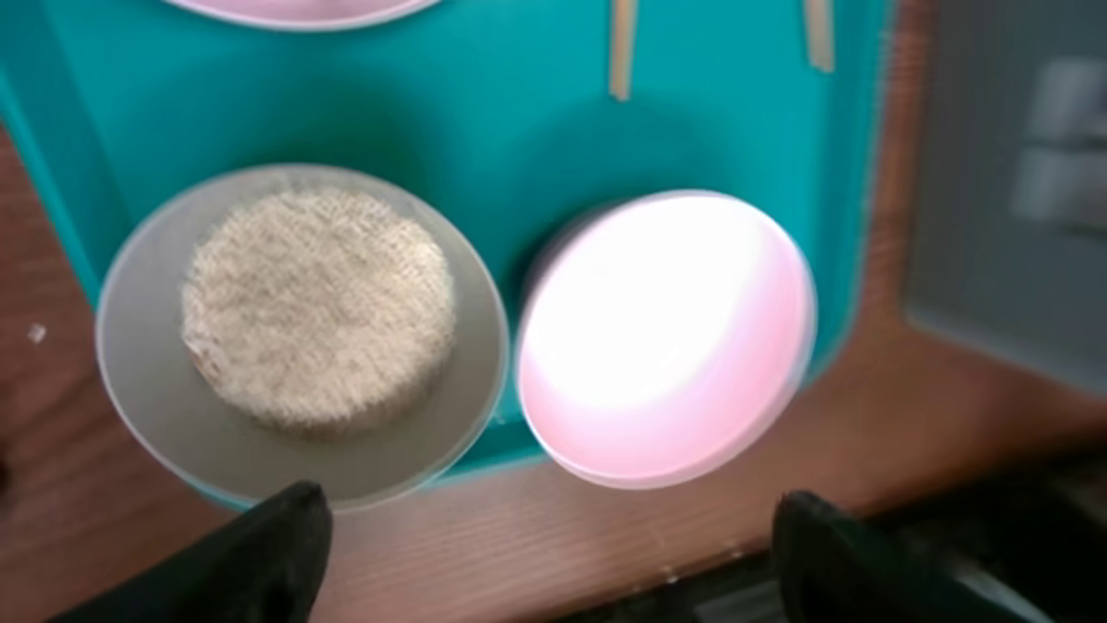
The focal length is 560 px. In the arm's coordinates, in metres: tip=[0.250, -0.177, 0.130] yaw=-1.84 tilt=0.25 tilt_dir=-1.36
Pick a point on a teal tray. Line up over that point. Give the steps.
Teal tray: at (447, 101)
Where the gripper would land: (481, 305)
Offset right in the image ≈ -0.007 m
Offset up in the image ≈ 0.068 m
Image right, in the arm's axes = (cos(yaw), sin(yaw)) = (cos(-1.84), sin(-1.84)) = (-0.266, -0.964)
Image up, in the arm's axes = (-sin(yaw), cos(yaw)) = (0.964, -0.266)
Move = offset right × image right + offset up × image up = -0.007 × (-0.266, -0.964) + 0.068 × (0.964, -0.266) = (0.067, -0.011) m
Goal = tip + move = (0.250, -0.177) + (0.067, -0.011) = (0.317, -0.188) m
Distance to move = √(0.067² + (-0.011)²) = 0.068 m
Lined up before the move (within 0.02 m)? 0.068 ≥ 0.02, so no
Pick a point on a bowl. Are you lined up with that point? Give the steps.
Bowl: at (236, 459)
Where the gripper would land: (481, 305)
Offset right in the image ≈ -0.090 m
Offset up in the image ≈ -0.054 m
Image right, in the arm's axes = (cos(yaw), sin(yaw)) = (cos(-1.84), sin(-1.84)) = (-0.266, -0.964)
Image up, in the arm's axes = (-sin(yaw), cos(yaw)) = (0.964, -0.266)
Move = offset right × image right + offset up × image up = -0.090 × (-0.266, -0.964) + (-0.054) × (0.964, -0.266) = (-0.028, 0.101) m
Goal = tip + move = (0.250, -0.177) + (-0.028, 0.101) = (0.222, -0.076) m
Distance to move = √((-0.028)² + 0.101²) = 0.105 m
Lined up (within 0.02 m)? 0.105 ≥ 0.02, so no
